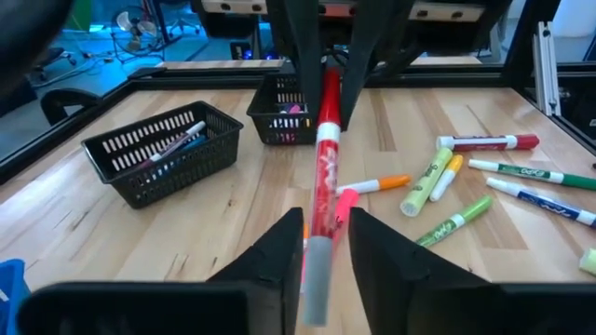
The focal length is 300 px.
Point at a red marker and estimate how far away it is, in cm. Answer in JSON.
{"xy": [506, 142], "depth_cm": 36.6}
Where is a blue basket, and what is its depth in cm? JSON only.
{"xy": [17, 291], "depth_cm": 18.5}
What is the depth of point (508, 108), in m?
0.466
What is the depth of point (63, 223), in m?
0.311
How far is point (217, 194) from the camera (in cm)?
33.8
